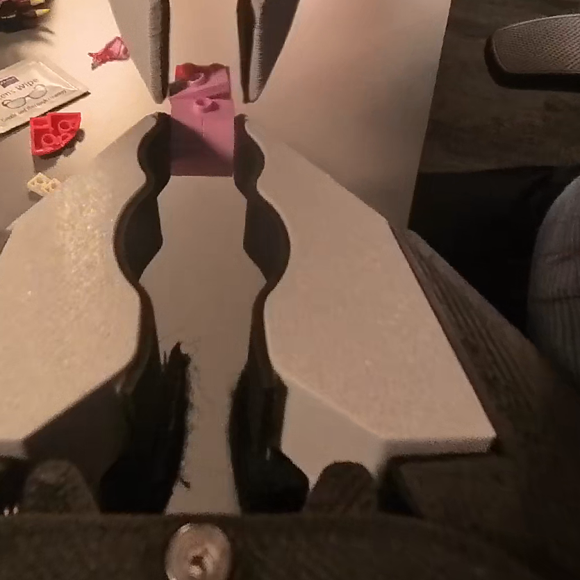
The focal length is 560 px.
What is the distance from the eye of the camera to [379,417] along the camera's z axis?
73mm

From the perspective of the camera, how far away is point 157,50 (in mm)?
127

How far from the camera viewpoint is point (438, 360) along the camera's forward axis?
80mm

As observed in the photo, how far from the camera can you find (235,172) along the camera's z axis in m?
0.132

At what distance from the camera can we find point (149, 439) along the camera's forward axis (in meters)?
0.175

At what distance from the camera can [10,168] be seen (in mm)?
230

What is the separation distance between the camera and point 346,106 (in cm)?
27.0
